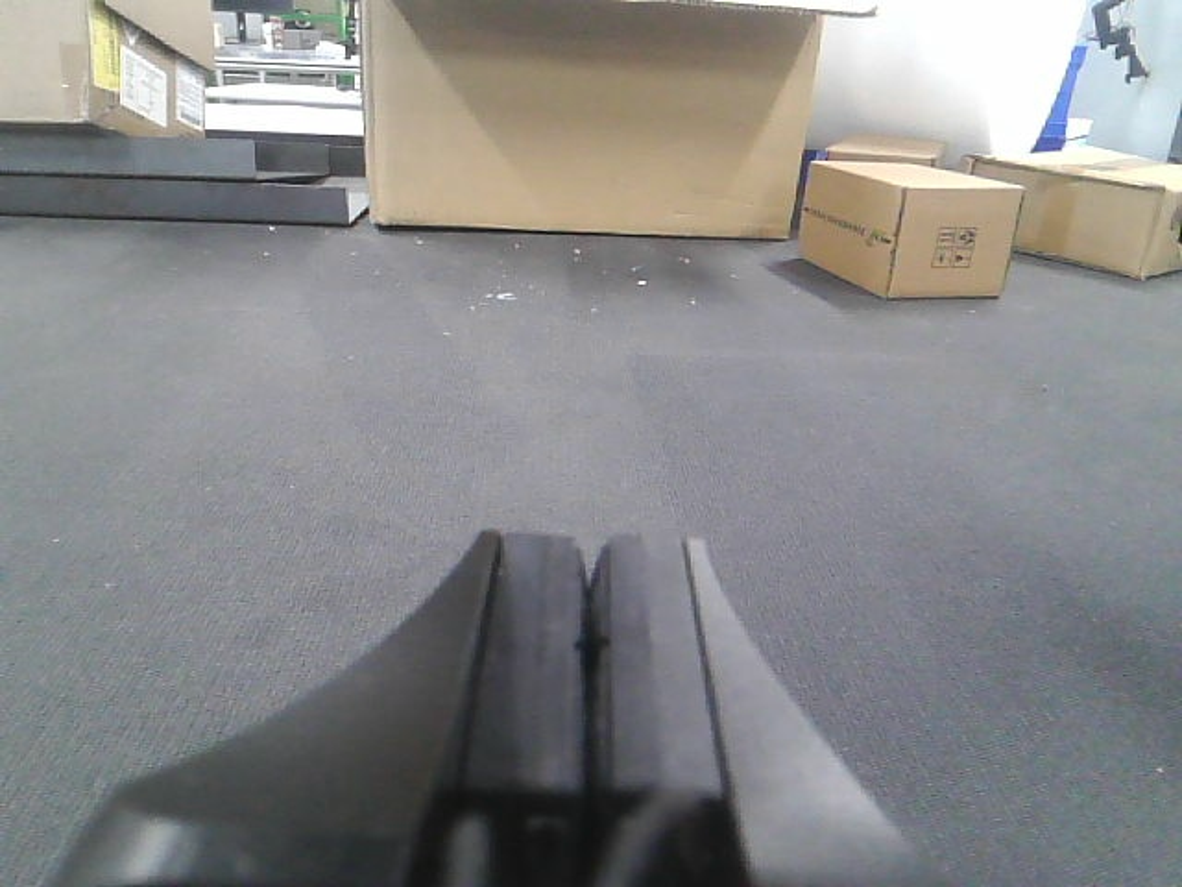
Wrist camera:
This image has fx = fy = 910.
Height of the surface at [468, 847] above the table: 14.8 centimetres
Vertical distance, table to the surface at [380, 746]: 15.2 centimetres
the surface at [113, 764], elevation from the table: 0.0 centimetres
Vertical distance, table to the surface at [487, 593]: 14.6 centimetres
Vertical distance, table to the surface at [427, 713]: 15.1 centimetres
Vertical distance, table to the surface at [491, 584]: 14.6 centimetres
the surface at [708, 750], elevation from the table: 14.9 centimetres
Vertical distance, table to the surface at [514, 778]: 14.8 centimetres
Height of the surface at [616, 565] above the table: 14.7 centimetres
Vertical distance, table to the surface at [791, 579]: 0.0 centimetres
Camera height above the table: 20.5 centimetres
